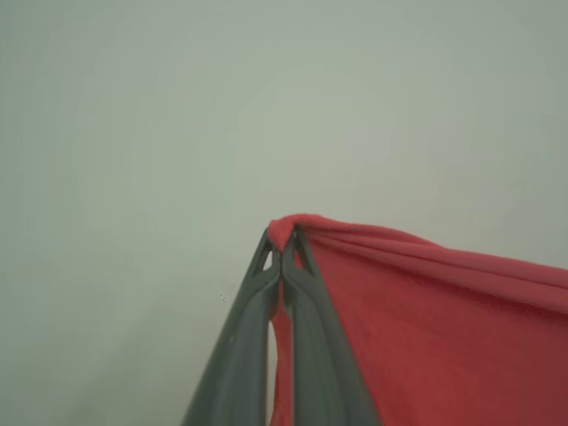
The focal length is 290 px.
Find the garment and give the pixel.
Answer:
(460, 331)

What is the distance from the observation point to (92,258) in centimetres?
20.7

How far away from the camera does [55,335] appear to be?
0.639ft

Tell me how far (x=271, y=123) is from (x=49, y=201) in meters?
0.258

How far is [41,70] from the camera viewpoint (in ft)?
0.913

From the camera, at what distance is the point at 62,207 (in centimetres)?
20.5

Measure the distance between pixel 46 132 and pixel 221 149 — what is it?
0.176 metres

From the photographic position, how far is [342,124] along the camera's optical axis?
0.406 m

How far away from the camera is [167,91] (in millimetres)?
334

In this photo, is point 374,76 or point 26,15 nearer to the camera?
point 26,15

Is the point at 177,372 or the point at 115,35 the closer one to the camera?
the point at 177,372

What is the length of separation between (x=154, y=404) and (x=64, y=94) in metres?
0.305

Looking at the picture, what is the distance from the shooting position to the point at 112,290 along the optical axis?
0.209 meters

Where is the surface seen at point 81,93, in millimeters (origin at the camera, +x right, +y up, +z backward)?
(-203, 121, -284)

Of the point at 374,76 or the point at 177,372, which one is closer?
the point at 177,372

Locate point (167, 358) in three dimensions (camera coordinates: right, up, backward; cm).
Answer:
(-9.8, -12.3, -23.3)

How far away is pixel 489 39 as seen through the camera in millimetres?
422

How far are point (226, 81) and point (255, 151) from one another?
0.091 meters
